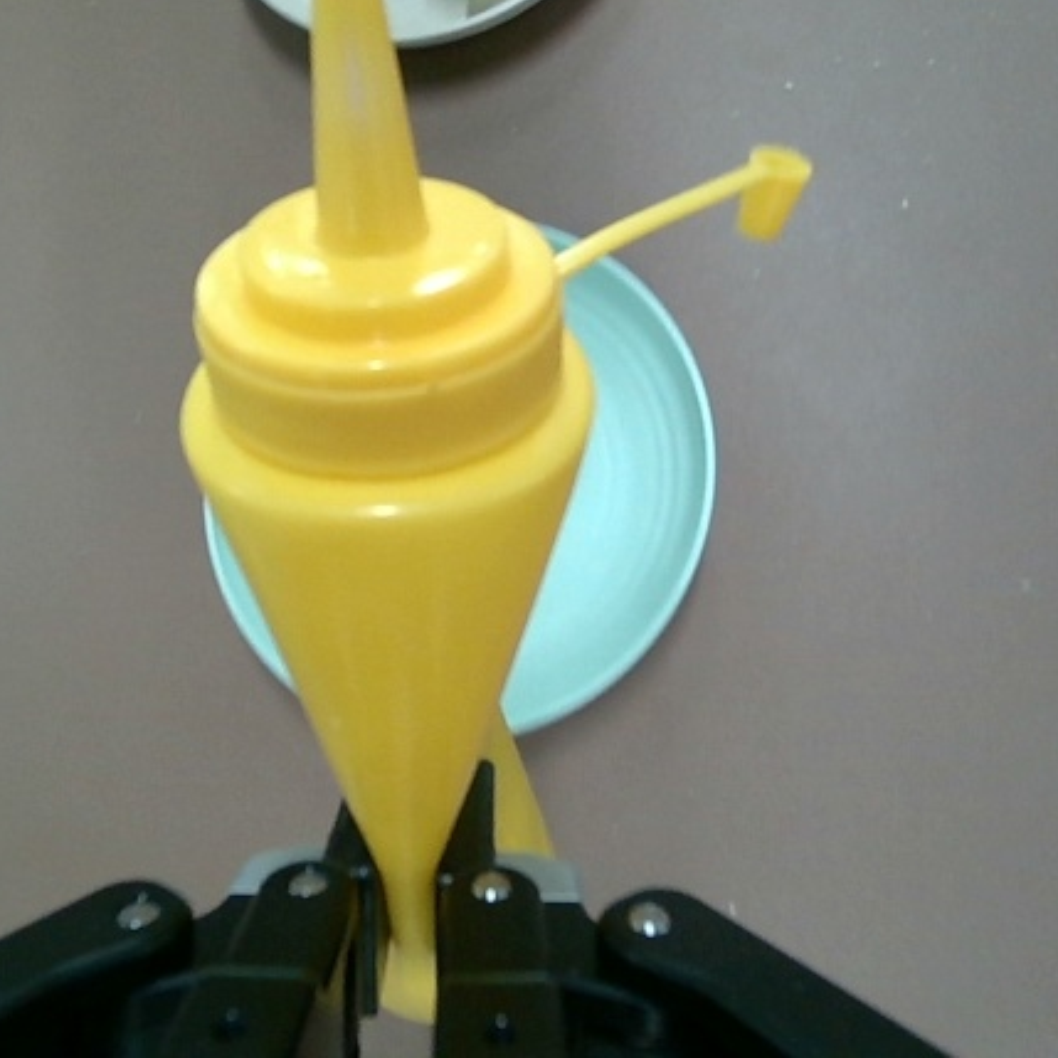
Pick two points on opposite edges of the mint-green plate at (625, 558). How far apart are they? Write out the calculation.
Actual size ≈ 14.6 cm
Opposite edges: (593, 698), (655, 296)
Apparent size = √((655 − 593)² + (698 − 296)²) = 407 px
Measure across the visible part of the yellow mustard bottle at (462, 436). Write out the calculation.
Actual size ≈ 3.9 cm
Opposite edges: (222, 524), (593, 389)
Apparent size = √((593 − 222)² + (524 − 389)²) = 395 px
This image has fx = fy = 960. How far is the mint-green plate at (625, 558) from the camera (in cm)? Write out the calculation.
Distance = focal length × actual size ÷ apparent size = 960 × 14.6 ÷ 407 = 34.4 cm
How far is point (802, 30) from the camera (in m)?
0.39
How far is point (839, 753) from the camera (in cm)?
32.9
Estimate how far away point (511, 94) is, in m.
0.41
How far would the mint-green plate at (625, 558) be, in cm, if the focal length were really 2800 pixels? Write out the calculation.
Distance = focal length × actual size ÷ apparent size = 2800 × 14.6 ÷ 407 = 100.4 cm
